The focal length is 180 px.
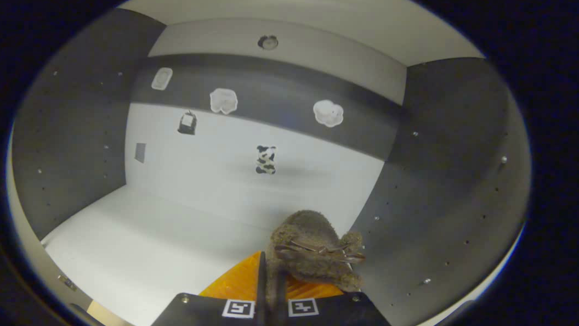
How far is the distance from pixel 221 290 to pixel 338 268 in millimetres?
74

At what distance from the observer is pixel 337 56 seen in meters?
0.234

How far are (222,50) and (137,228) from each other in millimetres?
361

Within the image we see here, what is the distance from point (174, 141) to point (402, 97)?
16.42 inches

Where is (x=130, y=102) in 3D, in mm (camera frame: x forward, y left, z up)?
(212, 291, 143)

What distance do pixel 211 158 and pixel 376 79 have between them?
32.2cm

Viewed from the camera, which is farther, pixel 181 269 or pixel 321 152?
pixel 321 152

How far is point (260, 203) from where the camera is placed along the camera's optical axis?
0.296 meters

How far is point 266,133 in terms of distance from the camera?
266 millimetres

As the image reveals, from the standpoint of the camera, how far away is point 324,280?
0.272 feet

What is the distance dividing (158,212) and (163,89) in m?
0.258

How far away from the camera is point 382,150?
27.6 centimetres

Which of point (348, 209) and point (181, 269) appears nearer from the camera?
point (181, 269)

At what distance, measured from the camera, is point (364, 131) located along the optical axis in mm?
269

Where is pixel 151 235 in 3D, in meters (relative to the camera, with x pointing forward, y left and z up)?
(0.189, 0.213, -0.125)

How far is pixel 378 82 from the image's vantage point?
246 mm

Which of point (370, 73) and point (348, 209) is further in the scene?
point (348, 209)

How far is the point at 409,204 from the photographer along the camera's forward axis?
0.192 meters

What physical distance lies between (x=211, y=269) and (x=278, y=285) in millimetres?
163

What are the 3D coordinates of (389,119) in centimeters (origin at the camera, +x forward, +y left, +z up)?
(26.3, -17.3, 8.7)

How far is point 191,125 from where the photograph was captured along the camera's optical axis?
0.832 feet
